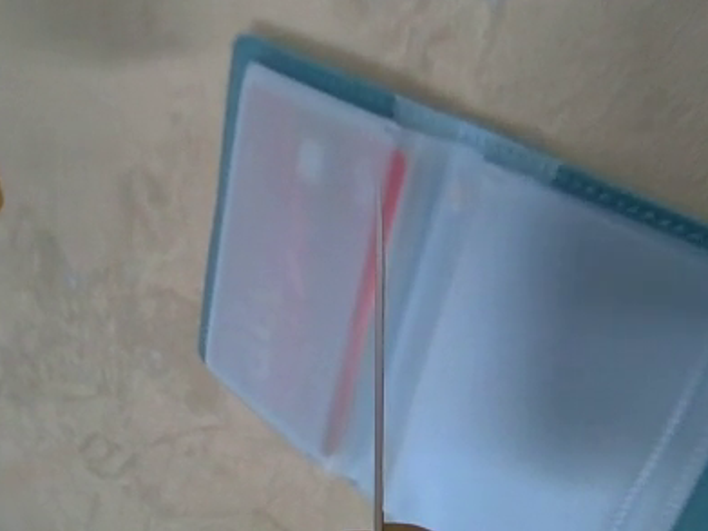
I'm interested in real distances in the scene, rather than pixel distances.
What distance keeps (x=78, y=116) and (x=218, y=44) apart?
0.091 meters

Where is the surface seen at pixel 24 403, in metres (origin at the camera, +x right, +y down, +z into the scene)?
(-0.168, 0.070, 0.364)

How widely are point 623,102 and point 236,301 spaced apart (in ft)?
0.397

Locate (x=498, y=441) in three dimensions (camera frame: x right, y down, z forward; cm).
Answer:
(3.2, 3.9, 15.5)

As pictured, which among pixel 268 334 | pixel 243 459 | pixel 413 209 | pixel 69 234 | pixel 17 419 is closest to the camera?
pixel 413 209

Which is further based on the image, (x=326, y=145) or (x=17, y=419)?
(x=17, y=419)

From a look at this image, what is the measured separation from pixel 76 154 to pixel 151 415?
10.4 centimetres

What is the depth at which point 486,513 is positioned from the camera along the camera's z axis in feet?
0.524

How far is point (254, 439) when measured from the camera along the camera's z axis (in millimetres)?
229

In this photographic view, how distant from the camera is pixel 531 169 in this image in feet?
0.470

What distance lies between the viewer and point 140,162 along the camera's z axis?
0.249 metres

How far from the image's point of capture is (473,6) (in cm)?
15.0

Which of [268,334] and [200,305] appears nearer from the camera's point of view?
[268,334]

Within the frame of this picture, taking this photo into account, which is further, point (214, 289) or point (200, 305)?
point (200, 305)

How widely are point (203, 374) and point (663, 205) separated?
0.539 ft

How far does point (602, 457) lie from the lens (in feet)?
0.462

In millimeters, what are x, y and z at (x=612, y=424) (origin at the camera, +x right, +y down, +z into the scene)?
(52, 32, 139)

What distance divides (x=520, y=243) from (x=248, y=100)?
0.280 feet

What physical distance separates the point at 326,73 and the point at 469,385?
84mm

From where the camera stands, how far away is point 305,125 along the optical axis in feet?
0.584

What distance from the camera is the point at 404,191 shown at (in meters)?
0.165

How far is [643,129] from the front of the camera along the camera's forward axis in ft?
0.424

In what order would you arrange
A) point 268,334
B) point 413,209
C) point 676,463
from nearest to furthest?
point 676,463 < point 413,209 < point 268,334
